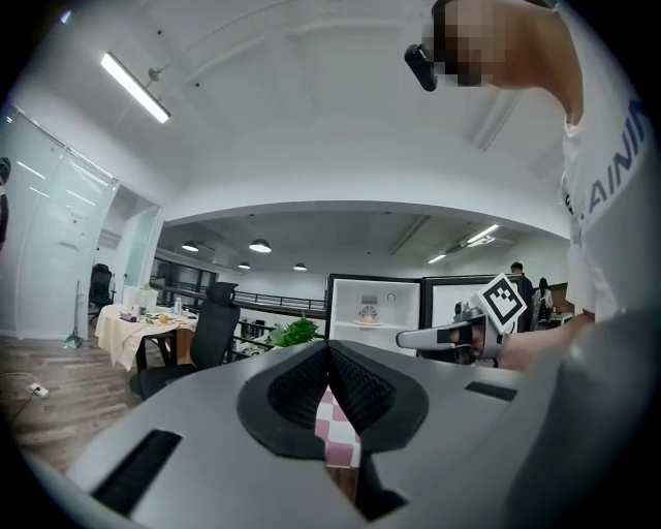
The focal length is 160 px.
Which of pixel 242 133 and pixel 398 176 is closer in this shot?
pixel 398 176

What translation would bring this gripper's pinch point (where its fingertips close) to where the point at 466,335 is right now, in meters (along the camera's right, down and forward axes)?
(0.179, 0.041, 0.047)

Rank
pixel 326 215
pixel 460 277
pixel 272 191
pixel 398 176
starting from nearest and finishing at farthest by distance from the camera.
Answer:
pixel 460 277 < pixel 398 176 < pixel 272 191 < pixel 326 215

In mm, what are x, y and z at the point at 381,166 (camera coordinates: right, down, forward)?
(672, -1202, 1672)

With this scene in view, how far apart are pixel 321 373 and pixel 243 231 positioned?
17.116 feet

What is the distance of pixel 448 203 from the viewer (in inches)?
57.22

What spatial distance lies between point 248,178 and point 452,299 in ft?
8.454

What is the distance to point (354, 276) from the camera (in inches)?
26.49

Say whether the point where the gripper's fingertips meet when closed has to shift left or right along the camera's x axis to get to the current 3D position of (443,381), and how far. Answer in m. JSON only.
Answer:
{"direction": "right", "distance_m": 0.041}

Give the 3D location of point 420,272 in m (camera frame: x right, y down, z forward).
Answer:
(3.375, 0.269, 5.104)

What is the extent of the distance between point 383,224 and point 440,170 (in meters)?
2.175

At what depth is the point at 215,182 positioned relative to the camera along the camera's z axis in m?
2.085

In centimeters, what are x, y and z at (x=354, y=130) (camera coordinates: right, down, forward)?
(40.7, -195.1, 183.9)

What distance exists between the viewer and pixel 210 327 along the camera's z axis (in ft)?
3.038

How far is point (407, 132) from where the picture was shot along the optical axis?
5.665ft

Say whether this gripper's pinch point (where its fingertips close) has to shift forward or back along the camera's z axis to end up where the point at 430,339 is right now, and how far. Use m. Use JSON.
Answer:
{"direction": "forward", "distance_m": 0.072}

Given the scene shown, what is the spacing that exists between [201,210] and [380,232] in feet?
13.301

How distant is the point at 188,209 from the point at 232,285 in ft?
7.551

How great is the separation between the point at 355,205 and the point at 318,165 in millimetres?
740

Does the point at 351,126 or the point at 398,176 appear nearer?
the point at 398,176

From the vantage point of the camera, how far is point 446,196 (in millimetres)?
1475

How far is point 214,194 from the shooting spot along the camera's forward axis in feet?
6.621

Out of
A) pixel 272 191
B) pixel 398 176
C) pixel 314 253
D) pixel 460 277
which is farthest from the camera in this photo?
pixel 314 253

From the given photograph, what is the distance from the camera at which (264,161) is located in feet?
6.452

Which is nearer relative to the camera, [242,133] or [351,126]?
[351,126]

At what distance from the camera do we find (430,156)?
5.329 feet

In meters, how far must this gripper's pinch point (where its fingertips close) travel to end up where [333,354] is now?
0.015
